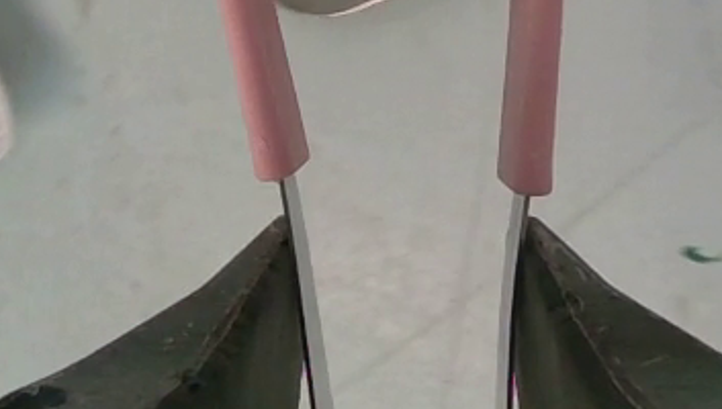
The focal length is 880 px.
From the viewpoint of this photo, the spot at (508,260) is 27.6 cm away.
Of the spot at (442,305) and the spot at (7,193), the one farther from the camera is the spot at (7,193).
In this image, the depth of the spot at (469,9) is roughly 25.9 cm.
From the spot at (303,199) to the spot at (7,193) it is 15.2 cm.
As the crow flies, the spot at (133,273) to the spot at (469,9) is 18.0 cm.
